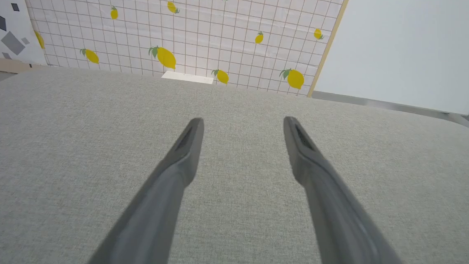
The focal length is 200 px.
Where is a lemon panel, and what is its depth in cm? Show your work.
Position in the image: (178, 17)
Edges: (33, 26), (334, 32)
Size in pixels = sqrt((334 - 33)**2 + (32 - 26)**2) = 301 px
Actual size ~ 127.6 cm
Distance from the camera = focal length * actual size / size in pixels = 200 * 127.6 / 301 = 84.8 cm
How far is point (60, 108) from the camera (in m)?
0.282
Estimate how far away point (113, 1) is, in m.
0.768
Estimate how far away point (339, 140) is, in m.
0.310
